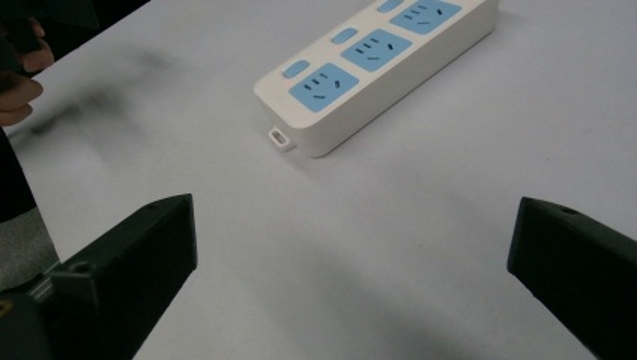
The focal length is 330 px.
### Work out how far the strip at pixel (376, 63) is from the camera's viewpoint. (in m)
Approximately 0.196 metres

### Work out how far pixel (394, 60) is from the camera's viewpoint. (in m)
Approximately 0.193 metres

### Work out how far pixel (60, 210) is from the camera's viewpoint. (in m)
Approximately 0.261 metres

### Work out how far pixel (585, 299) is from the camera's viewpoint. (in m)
Approximately 0.067 metres

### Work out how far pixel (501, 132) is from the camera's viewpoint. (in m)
Approximately 0.176 metres

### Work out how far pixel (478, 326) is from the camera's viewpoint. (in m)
Approximately 0.129 metres

